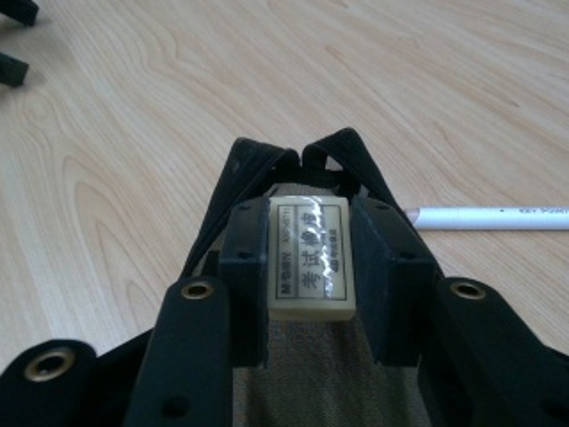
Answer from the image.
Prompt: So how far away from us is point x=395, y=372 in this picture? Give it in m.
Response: 0.18 m

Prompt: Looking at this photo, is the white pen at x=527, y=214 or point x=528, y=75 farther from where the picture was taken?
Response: Point x=528, y=75

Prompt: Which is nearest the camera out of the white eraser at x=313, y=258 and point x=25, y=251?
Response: The white eraser at x=313, y=258

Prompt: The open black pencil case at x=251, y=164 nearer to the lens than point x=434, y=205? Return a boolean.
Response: True

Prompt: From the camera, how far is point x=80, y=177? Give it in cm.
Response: 26 cm

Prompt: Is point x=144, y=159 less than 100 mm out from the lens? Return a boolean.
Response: False

